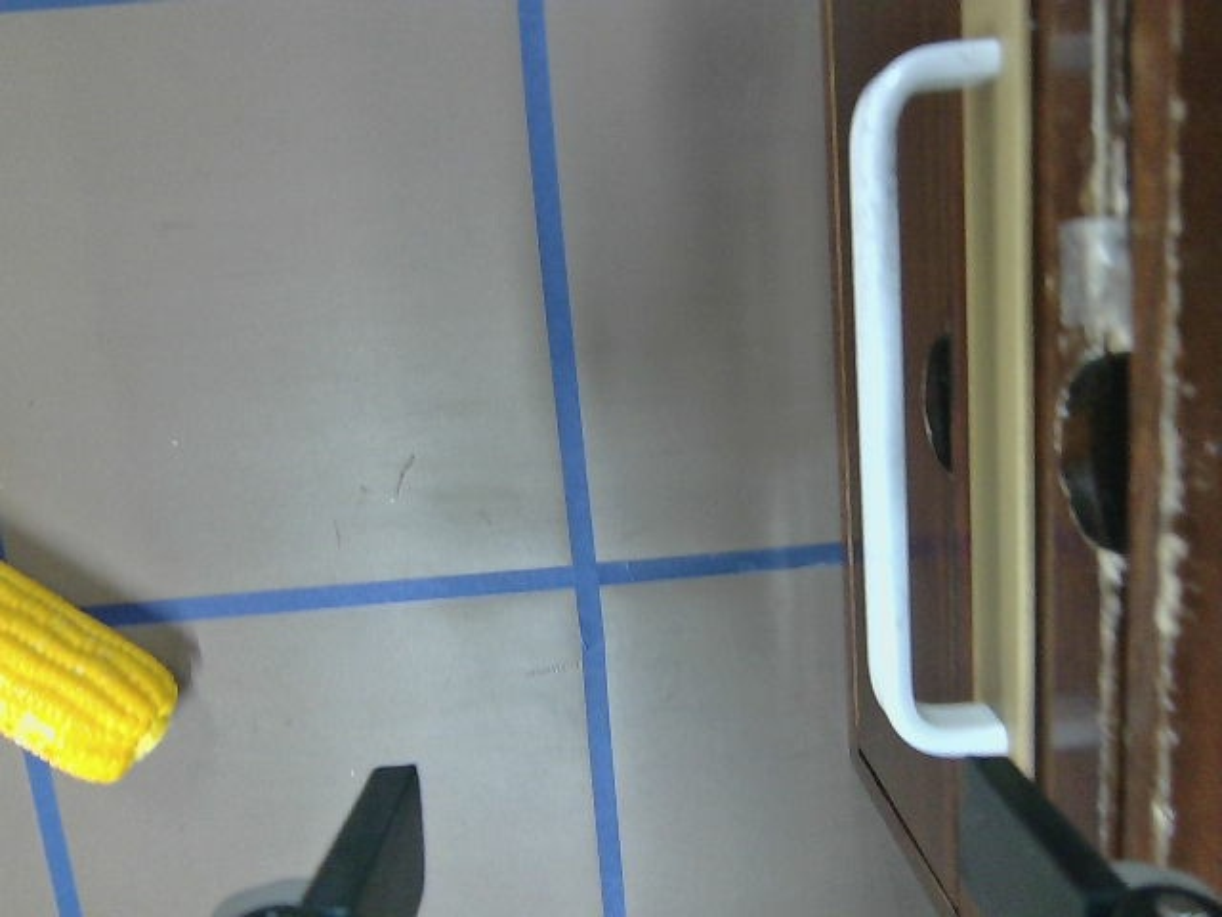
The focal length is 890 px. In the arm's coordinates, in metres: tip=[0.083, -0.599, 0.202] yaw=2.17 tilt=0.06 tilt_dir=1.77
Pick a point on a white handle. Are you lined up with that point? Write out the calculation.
White handle: at (883, 402)
Spot straight below the gripper: (622, 529)
Error right in the picture ≈ 0.053 m
Error up in the picture ≈ 0.064 m
Picture right, in the arm's axes = (cos(yaw), sin(yaw)) = (cos(2.17), sin(2.17)) = (-0.564, 0.826)
Picture up, in the arm's axes = (-sin(yaw), cos(yaw)) = (-0.826, -0.564)
Move = error right · picture right + error up · picture up = 0.053 · (-0.564, 0.826) + 0.064 · (-0.826, -0.564) = (-0.083, 0.008) m
Target = tip + move = (0.083, -0.599) + (-0.083, 0.008) = (0.000, -0.591) m
Distance to move = √((-0.083)² + 0.008²) = 0.083 m
Lined up (within 0.02 m)? 0.083 ≥ 0.02, so no
